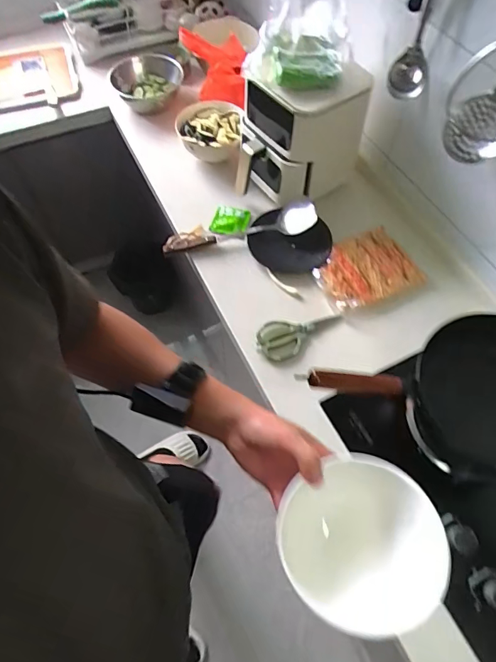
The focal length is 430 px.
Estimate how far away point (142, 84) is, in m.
1.357
